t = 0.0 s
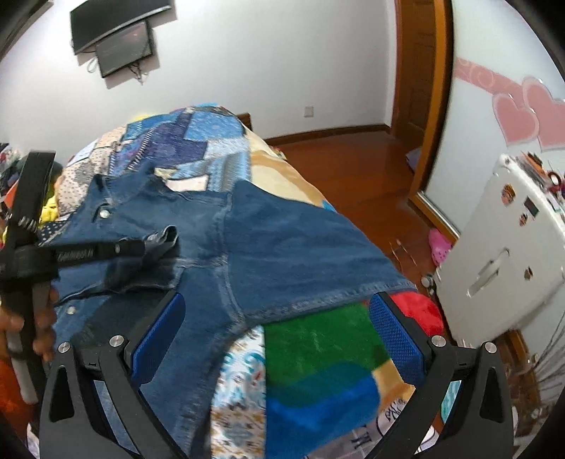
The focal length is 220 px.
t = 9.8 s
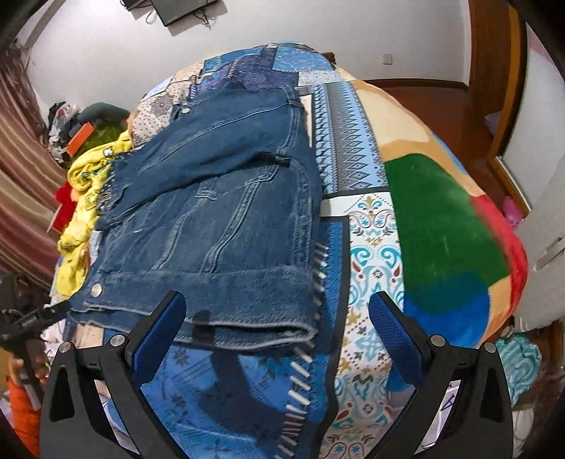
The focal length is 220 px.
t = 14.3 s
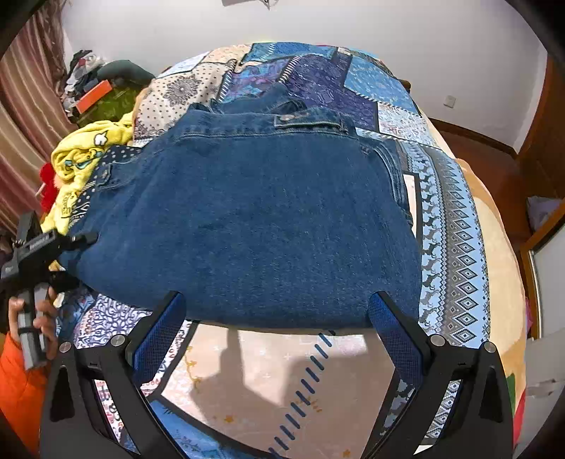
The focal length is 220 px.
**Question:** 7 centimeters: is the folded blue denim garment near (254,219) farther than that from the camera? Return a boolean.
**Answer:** true

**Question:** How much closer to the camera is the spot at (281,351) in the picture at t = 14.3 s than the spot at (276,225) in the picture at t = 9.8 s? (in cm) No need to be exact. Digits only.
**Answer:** 3

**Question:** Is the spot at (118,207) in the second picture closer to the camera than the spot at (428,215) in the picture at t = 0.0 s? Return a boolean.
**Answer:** true

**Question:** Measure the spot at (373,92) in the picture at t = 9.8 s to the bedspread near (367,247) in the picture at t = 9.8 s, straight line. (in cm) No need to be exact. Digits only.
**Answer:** 33

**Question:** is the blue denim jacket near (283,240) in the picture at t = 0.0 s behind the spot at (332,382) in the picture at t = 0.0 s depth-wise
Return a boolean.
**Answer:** true

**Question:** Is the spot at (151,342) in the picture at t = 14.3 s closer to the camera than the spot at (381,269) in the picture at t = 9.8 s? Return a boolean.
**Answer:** true

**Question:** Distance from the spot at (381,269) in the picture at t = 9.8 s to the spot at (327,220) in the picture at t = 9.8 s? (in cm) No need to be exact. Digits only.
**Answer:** 7

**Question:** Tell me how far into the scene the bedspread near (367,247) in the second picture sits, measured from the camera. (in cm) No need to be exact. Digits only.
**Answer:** 17

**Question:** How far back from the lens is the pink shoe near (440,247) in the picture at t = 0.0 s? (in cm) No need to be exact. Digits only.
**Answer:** 83

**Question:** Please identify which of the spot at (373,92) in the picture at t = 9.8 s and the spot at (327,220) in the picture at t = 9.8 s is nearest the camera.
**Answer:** spot at (327,220) in the picture at t = 9.8 s

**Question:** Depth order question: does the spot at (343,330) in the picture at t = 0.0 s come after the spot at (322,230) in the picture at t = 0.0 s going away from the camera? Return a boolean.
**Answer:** false

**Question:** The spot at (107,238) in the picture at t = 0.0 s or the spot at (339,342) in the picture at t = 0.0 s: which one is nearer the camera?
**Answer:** spot at (339,342) in the picture at t = 0.0 s

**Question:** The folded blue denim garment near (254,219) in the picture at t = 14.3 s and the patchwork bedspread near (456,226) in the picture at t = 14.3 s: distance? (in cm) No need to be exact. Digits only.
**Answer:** 20

